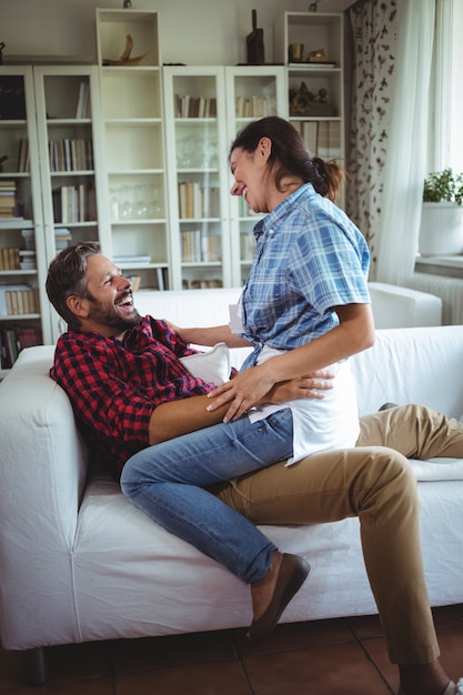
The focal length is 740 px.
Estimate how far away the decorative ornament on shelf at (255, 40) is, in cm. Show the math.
Endpoints: (253, 9), (256, 65)
Actual size ≈ 37.5 cm
Apparent size = sqrt((256 - 253)^2 + (65 - 9)^2) = 56 px
Depth = focal length * actual size / apparent size = 740 * 37.5 / 56 = 495.5 cm
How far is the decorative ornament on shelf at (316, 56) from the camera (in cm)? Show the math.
Endpoints: (307, 61), (329, 61)
Actual size ≈ 15.0 cm
Apparent size = 329 - 307 = 22 px
Depth = focal length * actual size / apparent size = 740 * 15.0 / 22 = 504.5 cm
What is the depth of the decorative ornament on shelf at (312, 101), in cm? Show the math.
Endpoints: (289, 108), (335, 108)
Actual size ≈ 31.6 cm
Apparent size = 335 - 289 = 46 px
Depth = focal length * actual size / apparent size = 740 * 31.6 / 46 = 508.3 cm
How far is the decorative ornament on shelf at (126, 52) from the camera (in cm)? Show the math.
Endpoints: (131, 36), (102, 65)
Actual size ≈ 26.7 cm
Apparent size = sqrt((131 - 102)^2 + (65 - 36)^2) = 41 px
Depth = focal length * actual size / apparent size = 740 * 26.7 / 41 = 481.9 cm
